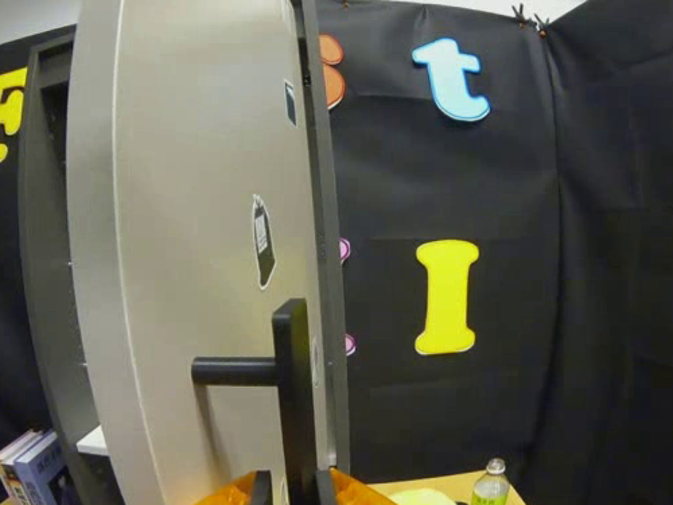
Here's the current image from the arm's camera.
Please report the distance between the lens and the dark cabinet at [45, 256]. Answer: 46.0 centimeters
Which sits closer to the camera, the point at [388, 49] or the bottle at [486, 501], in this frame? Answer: the bottle at [486, 501]
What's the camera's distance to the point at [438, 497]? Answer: 60.7 centimeters
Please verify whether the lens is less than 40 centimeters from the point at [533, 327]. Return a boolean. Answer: false
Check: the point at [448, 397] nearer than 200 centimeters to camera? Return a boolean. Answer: true
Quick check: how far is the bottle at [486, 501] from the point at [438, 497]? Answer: 8.9 centimeters
